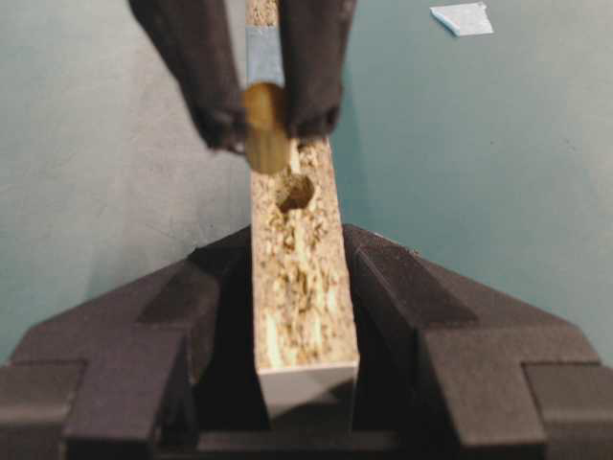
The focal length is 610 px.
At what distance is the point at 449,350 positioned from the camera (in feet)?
0.28

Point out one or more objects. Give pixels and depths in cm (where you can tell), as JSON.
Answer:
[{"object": "wooden board", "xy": [298, 287], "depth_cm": 12.0}, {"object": "rod", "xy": [264, 125]}]

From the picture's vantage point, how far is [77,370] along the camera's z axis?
82mm

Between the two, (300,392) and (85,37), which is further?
(85,37)

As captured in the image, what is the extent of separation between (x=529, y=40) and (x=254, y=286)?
0.17m

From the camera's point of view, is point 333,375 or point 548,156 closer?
point 333,375

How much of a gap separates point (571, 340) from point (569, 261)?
0.349 feet

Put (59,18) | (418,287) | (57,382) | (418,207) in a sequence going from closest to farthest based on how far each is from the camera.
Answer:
(57,382) → (418,287) → (418,207) → (59,18)

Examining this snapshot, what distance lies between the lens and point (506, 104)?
22.1 centimetres

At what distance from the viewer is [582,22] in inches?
9.67

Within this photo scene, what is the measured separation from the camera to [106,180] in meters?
0.21

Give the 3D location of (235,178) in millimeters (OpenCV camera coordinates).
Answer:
(-20, -16, 206)

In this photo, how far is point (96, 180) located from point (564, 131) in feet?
0.54

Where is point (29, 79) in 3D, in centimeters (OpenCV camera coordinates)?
(-10.4, -5.8, 23.7)

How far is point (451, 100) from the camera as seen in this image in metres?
0.22

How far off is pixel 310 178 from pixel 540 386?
0.235 feet

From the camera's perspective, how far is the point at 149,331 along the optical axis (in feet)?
0.30

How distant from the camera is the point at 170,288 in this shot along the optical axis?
4.28 inches
